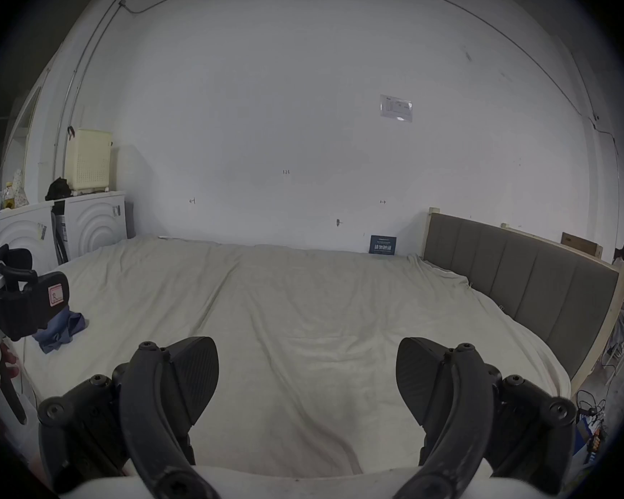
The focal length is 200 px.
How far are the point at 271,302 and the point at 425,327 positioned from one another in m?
0.46

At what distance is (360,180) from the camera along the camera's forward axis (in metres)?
1.18

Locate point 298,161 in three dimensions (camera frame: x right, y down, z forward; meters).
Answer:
(-0.078, -0.531, 1.155)

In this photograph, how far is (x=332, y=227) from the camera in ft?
4.12

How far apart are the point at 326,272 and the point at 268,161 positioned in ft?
2.51

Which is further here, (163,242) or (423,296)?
(163,242)

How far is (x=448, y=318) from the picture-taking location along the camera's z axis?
1.730 ft

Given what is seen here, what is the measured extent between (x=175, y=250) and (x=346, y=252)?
3.216 feet

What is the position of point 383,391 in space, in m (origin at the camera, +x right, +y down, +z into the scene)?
(0.139, 0.272, 0.317)

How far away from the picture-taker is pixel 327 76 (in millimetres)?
998

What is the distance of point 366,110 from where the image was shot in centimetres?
106.2

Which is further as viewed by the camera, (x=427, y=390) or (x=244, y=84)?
(x=244, y=84)

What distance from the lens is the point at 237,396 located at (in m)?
0.28

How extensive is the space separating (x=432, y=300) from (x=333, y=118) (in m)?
1.12

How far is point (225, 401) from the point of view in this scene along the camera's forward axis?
26.9cm

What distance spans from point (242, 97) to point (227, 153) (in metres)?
0.40

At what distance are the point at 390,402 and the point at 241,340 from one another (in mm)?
341

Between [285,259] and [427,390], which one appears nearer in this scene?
[427,390]

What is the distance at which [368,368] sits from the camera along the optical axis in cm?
37.6

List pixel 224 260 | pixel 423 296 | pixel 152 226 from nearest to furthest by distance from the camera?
pixel 423 296 < pixel 224 260 < pixel 152 226

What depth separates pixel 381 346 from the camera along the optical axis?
0.44 metres

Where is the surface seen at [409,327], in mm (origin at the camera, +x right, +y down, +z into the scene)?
(273, 218, 506)

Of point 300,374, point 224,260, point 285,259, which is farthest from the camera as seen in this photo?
point 285,259
